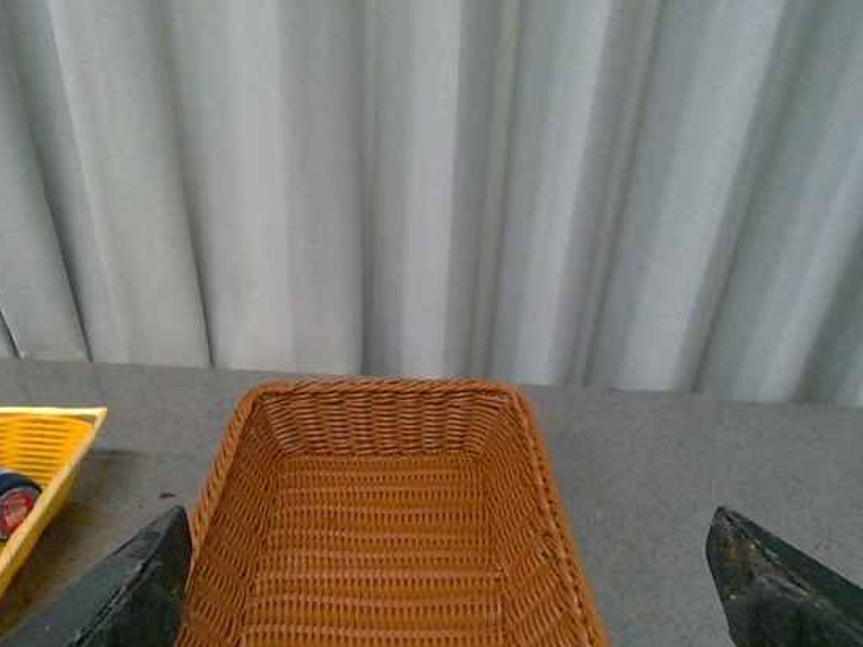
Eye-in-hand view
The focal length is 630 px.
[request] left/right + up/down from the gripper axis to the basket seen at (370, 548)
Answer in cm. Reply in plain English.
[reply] The gripper should go 1.9cm left and 26.2cm down.
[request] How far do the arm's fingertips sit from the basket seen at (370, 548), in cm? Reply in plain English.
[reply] 36.7cm.
